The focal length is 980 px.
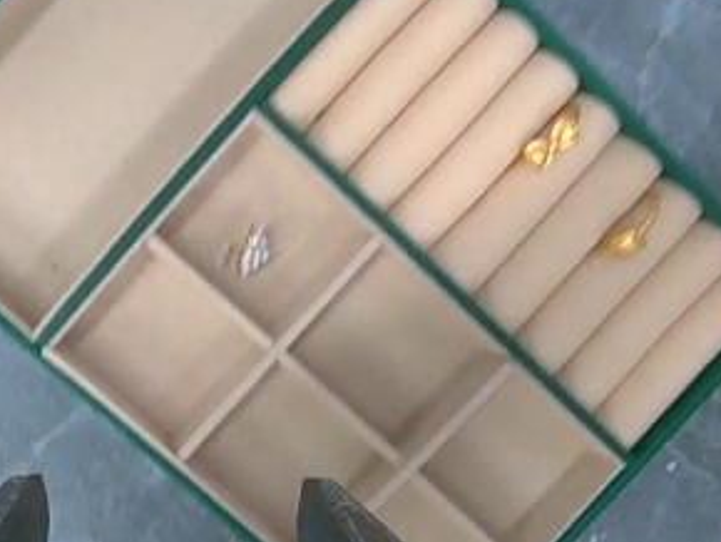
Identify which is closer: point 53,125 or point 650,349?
point 53,125

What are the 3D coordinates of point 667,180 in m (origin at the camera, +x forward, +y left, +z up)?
(0.289, -0.082, 0.024)

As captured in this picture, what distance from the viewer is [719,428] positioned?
1.037 ft

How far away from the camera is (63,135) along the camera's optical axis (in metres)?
0.258

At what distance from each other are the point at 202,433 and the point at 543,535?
0.337 ft

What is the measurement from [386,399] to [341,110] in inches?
3.22

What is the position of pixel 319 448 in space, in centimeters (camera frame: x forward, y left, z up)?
(27.8, 1.2, -5.1)

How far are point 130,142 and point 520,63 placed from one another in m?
0.106

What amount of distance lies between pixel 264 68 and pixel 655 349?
0.134m

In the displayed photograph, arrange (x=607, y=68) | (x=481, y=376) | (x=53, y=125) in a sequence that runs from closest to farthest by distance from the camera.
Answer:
(x=53, y=125) < (x=481, y=376) < (x=607, y=68)

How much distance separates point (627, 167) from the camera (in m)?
0.283

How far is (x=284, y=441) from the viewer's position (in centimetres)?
27.5

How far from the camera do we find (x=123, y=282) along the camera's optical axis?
0.855ft

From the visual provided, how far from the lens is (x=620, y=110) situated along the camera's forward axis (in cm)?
28.0

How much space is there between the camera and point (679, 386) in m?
0.289

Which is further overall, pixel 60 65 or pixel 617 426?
pixel 617 426

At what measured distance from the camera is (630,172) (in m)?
0.283

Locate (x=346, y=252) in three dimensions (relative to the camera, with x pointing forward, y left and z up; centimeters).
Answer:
(27.0, 0.4, 0.5)

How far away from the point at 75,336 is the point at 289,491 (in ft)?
0.247

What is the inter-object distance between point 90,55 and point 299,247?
77 millimetres

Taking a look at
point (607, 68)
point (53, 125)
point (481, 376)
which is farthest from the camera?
point (607, 68)

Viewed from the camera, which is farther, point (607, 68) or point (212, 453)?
point (607, 68)

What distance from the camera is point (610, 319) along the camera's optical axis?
11.23 inches
